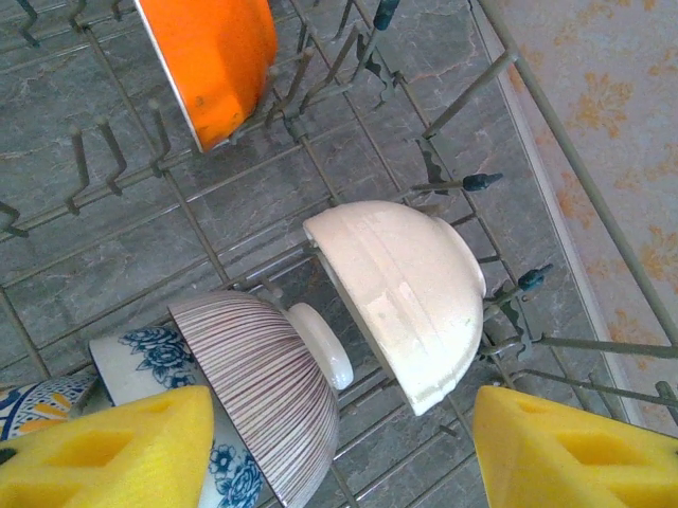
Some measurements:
- from the fingertips, is the orange bowl near (213, 54) under 7.6 centimetres away
True or false?
- False.
- from the fingertips, is the striped bowl near (266, 370) under 10 centimetres away
True or false?
- True.
- from the fingertips, is the cream bowl near (408, 297) under 4 centimetres away
True or false?
- False.
